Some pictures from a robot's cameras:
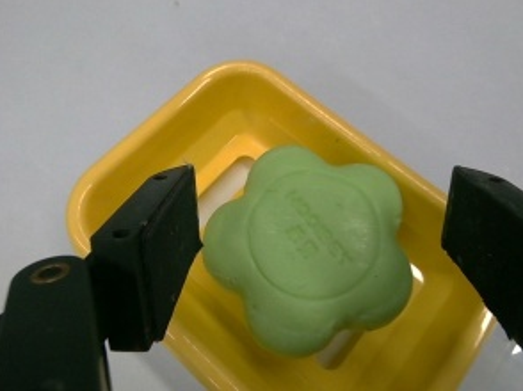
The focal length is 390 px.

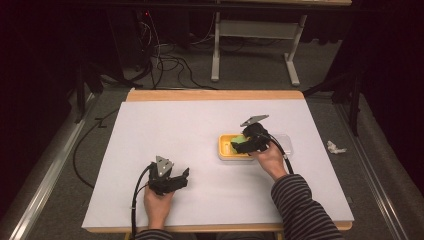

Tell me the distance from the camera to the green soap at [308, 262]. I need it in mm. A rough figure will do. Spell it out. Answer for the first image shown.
one hundred eight millimetres
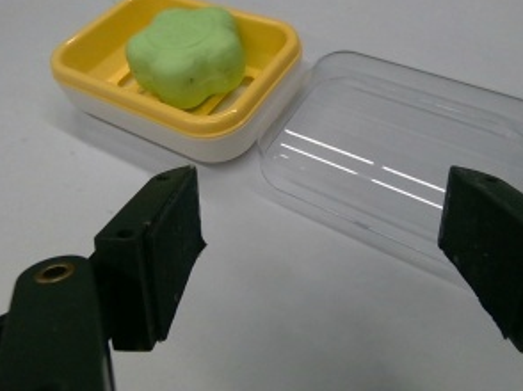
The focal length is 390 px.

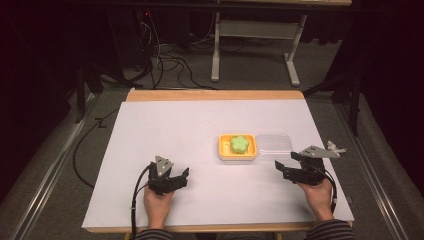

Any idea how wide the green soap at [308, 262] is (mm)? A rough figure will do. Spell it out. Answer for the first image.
fifty-nine millimetres
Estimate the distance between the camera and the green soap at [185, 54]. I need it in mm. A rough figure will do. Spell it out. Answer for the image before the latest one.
one hundred ninety-seven millimetres
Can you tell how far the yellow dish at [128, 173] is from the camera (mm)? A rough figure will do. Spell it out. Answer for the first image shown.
one hundred thirty-five millimetres
